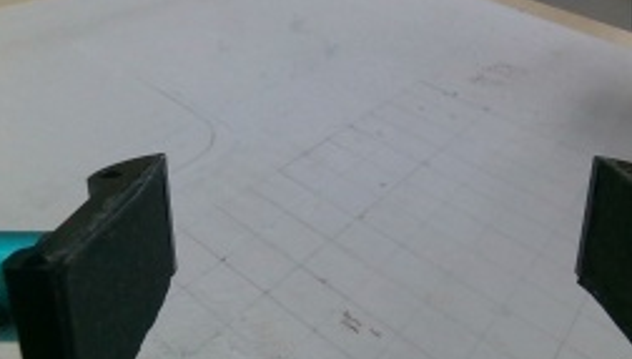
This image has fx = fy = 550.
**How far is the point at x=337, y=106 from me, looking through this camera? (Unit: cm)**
around 32.0 cm

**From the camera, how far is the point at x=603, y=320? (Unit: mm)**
around 213 mm

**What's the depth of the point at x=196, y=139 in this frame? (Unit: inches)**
around 11.1 in

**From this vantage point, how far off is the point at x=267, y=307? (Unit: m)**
around 0.203 m

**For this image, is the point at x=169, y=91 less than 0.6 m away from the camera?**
yes

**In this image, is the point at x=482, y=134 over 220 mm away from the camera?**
yes

